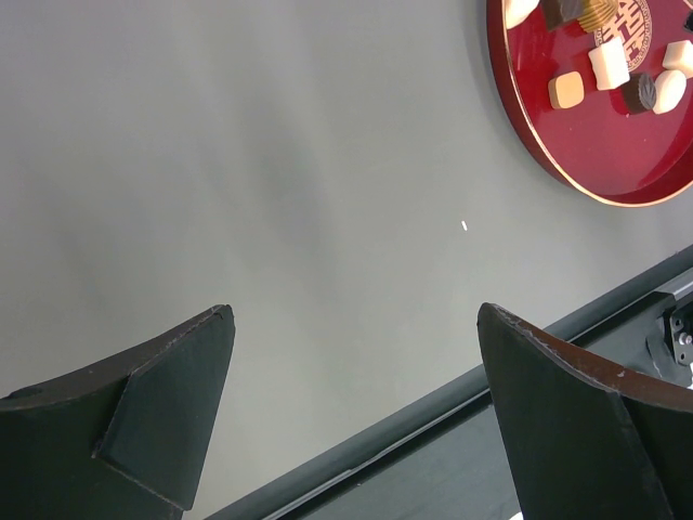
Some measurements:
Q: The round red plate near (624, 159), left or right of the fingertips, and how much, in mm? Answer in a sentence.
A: The side-to-side move that centers the gripper on the round red plate near (624, 159) is 246 mm to the right.
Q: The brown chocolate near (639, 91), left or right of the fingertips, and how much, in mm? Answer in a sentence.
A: The side-to-side move that centers the gripper on the brown chocolate near (639, 91) is 243 mm to the right.
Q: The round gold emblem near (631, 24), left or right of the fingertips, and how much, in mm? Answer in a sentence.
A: The side-to-side move that centers the gripper on the round gold emblem near (631, 24) is 239 mm to the right.
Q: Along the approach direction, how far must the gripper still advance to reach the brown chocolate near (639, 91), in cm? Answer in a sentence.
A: Along the tool axis, the brown chocolate near (639, 91) sits beyond the tool tip by 26.2 cm.
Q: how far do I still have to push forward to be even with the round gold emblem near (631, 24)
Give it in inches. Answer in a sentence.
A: Depth-wise, along the approach, the round gold emblem near (631, 24) lies in front of the fingers by 12.3 in.
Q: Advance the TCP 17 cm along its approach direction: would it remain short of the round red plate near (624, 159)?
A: yep
